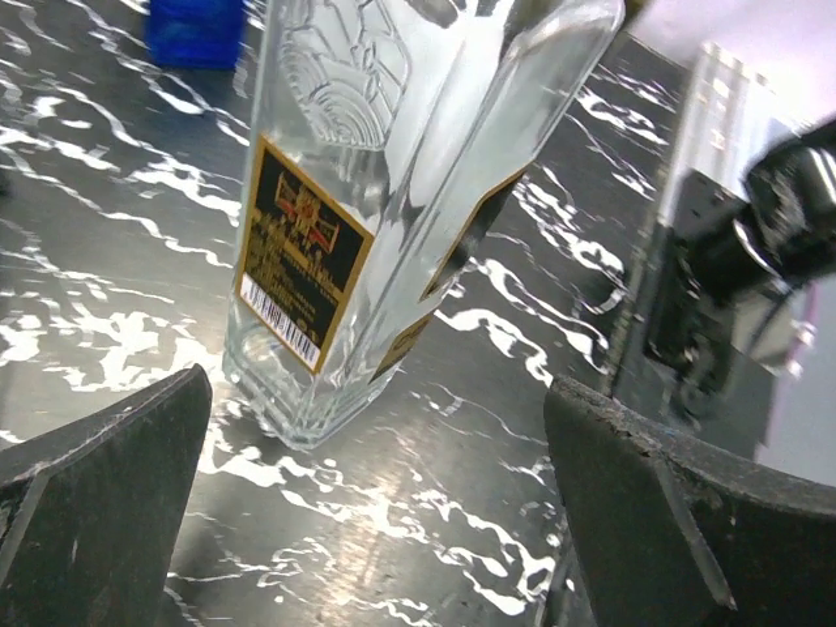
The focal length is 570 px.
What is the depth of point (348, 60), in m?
0.117
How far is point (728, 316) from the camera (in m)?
0.441
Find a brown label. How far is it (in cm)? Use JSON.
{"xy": [486, 212], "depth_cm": 16.6}
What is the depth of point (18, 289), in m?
0.295
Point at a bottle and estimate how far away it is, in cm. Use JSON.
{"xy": [413, 97], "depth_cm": 11.6}
